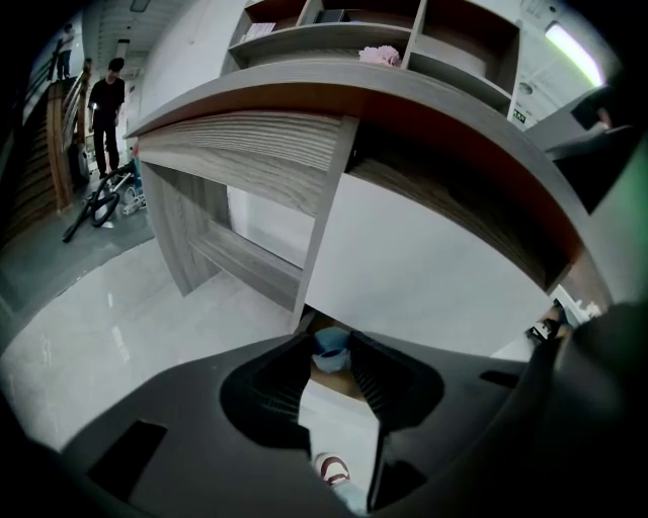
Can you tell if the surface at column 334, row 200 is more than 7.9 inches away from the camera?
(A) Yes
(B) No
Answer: (B) No
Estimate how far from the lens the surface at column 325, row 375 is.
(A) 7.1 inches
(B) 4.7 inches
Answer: (B) 4.7 inches
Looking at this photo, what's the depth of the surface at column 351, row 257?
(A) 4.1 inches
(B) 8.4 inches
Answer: (A) 4.1 inches
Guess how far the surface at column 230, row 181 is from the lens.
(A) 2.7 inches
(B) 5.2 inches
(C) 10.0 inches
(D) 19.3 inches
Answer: (B) 5.2 inches
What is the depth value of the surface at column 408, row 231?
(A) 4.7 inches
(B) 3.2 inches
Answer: (B) 3.2 inches
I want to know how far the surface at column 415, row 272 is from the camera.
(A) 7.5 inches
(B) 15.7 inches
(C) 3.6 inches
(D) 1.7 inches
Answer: (C) 3.6 inches
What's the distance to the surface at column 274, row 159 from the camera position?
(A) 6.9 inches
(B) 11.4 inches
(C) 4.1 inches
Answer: (C) 4.1 inches
